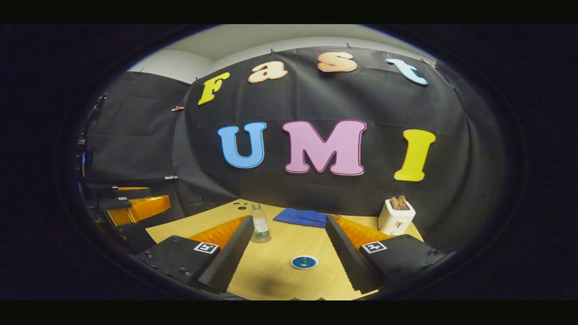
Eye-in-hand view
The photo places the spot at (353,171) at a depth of 0.57 m.
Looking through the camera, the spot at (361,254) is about 0.06 m away.
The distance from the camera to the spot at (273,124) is 0.63 m.
